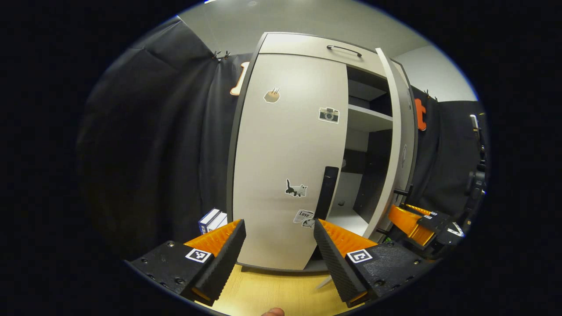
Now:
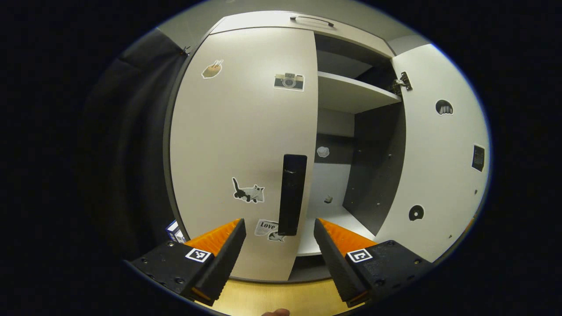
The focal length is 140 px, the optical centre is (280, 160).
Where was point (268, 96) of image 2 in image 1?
[314, 125]
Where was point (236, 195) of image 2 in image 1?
[287, 191]
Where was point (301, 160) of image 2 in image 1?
[335, 170]
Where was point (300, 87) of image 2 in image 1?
[336, 120]
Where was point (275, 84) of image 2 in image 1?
[320, 117]
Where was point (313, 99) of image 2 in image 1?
[344, 129]
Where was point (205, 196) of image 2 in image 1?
[262, 192]
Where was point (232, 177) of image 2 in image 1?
[287, 178]
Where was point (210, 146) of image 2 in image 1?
[273, 156]
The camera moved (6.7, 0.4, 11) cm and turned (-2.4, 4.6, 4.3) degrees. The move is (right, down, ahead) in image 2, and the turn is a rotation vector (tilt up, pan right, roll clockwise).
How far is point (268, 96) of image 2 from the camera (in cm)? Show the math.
In image 1: (314, 125)
Lens distortion: too large to triangulate
Depth ≈ 19.3 cm
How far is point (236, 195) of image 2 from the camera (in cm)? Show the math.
In image 1: (287, 191)
Lens distortion: too large to triangulate
Depth ≈ 21.5 cm
